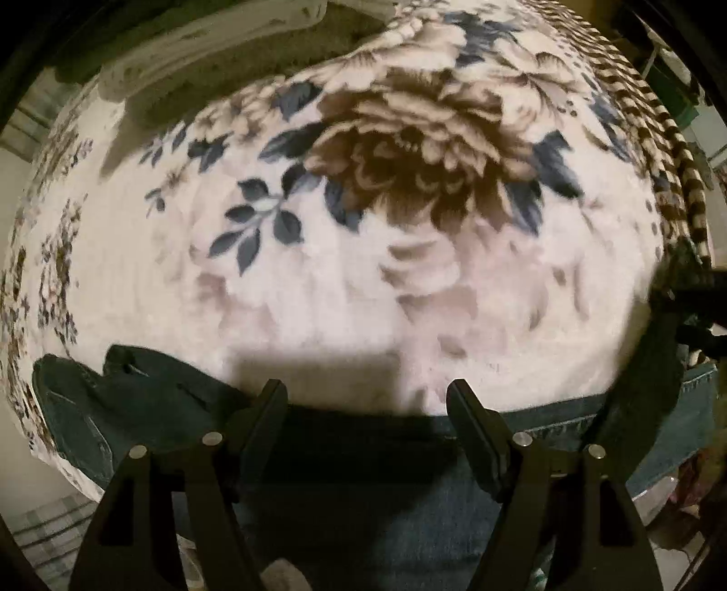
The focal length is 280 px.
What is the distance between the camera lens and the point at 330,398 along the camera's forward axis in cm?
18.4

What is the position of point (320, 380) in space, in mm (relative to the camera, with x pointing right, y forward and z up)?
(-33, 185, -50)

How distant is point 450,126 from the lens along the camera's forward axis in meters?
0.187

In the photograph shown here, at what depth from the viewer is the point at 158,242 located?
20.4cm

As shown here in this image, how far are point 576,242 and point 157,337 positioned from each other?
0.356 meters

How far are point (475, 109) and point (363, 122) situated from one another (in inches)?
3.90

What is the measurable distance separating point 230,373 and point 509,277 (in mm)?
211

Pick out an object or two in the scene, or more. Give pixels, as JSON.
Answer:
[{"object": "checked blanket", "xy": [672, 150]}, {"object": "pants", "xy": [355, 482]}]

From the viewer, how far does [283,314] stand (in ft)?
0.621

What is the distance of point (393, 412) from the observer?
0.178m

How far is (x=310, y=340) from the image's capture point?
0.186m

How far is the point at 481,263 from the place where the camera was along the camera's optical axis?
174 mm

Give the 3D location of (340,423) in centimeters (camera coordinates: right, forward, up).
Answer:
(-1.9, 17.9, -7.9)

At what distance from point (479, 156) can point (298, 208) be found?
14.3 cm

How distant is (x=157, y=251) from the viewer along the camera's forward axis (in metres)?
0.203
